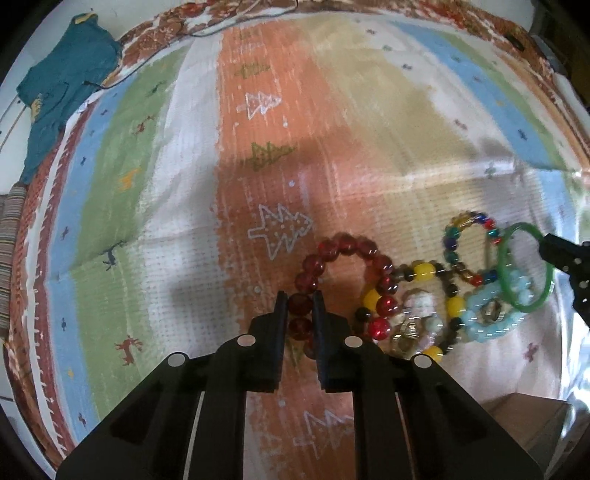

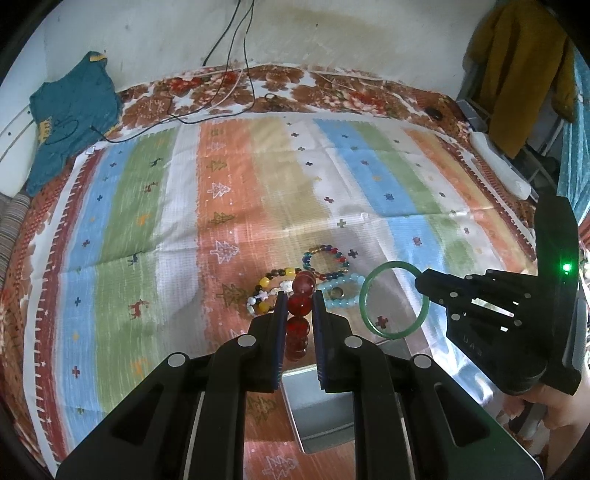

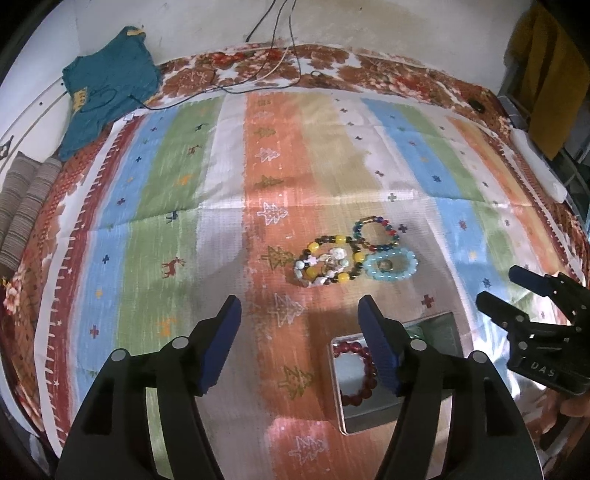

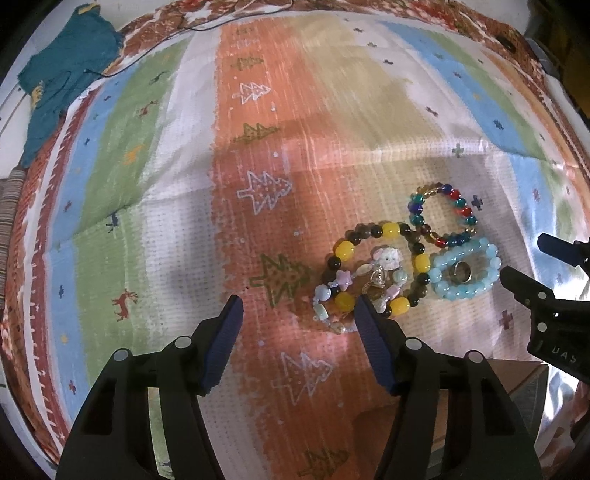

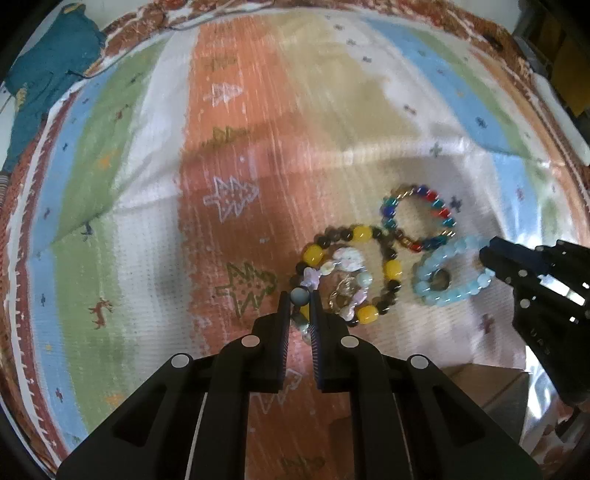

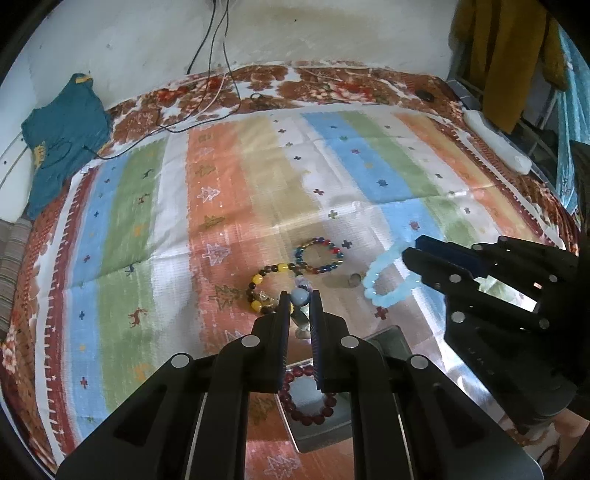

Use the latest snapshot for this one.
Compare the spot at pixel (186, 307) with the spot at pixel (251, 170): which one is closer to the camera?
the spot at pixel (186, 307)
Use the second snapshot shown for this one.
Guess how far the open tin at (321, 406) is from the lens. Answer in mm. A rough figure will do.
215 mm
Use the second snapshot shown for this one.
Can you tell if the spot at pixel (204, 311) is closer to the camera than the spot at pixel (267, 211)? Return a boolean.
true
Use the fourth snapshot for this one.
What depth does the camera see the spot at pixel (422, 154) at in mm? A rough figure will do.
174 mm
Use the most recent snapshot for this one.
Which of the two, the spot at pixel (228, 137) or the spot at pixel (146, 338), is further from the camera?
the spot at pixel (228, 137)
